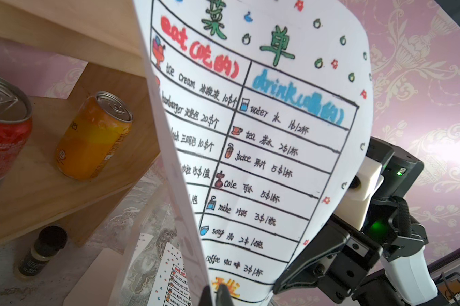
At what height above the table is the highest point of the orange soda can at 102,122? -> It reaches 33.1 cm.
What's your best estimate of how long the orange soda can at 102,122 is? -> Looks like 12.2 cm.
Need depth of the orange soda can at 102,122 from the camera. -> Around 28.8 cm.
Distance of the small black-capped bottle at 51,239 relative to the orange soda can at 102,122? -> My estimate is 21.8 cm.
